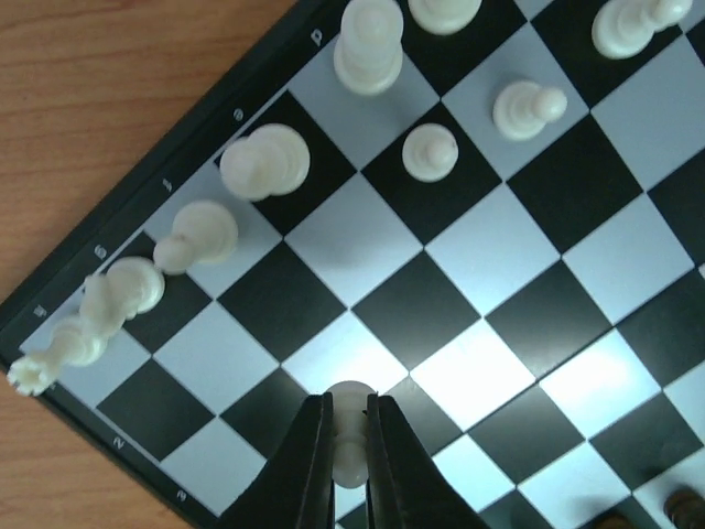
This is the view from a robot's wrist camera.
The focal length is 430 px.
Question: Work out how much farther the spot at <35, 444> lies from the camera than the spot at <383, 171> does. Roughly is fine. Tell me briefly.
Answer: The spot at <35, 444> is farther by 5 centimeters.

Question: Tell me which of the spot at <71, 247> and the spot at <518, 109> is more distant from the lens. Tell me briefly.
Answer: Looks like the spot at <71, 247>.

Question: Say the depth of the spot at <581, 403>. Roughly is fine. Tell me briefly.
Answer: 15 centimeters, roughly.

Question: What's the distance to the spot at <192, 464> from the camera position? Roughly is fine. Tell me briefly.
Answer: 16 centimeters from the camera.

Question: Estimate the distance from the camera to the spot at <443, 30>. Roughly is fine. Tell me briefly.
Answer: About 11 centimeters from the camera.

